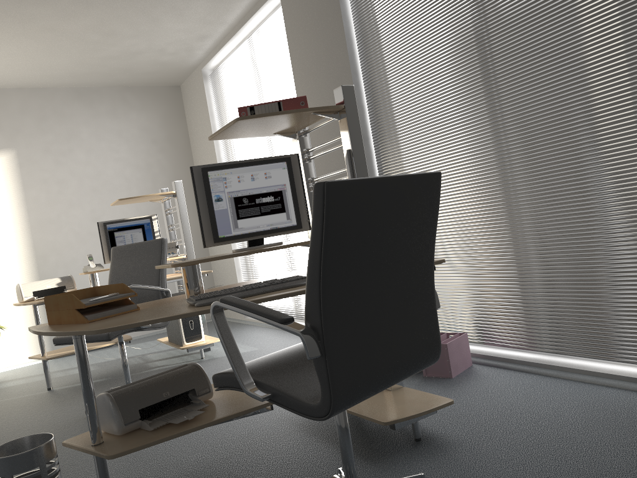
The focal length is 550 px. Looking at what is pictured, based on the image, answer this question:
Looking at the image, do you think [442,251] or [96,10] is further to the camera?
[96,10]

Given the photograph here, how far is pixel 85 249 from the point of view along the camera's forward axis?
6274mm

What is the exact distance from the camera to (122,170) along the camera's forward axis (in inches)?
257

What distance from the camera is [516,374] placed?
2908 mm

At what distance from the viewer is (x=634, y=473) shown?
5.77 ft

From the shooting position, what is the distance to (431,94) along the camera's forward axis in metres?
3.34

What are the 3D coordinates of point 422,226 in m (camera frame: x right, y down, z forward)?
(0.30, -0.03, 1.59)

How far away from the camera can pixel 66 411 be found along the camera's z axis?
3.71 meters

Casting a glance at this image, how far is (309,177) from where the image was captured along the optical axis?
2.95 m

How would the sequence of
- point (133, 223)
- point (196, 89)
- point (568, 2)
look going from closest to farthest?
point (568, 2) < point (133, 223) < point (196, 89)

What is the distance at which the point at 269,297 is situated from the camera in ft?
6.25

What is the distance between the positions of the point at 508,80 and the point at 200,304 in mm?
1971

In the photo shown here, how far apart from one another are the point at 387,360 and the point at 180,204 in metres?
3.78

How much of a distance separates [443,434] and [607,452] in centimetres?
62

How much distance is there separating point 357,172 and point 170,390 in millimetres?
1248

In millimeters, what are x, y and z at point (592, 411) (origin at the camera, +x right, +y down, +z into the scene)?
(1134, 715, 2284)

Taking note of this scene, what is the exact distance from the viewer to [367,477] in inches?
80.1

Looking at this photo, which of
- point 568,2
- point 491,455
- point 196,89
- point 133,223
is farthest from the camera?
point 196,89

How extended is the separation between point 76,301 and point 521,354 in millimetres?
2318

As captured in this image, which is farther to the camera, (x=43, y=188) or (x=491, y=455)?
(x=43, y=188)

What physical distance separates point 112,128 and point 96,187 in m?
0.73

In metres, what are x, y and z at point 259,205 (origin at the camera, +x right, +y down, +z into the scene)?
(-0.28, -0.16, 2.58)

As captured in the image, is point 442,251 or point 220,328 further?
point 442,251
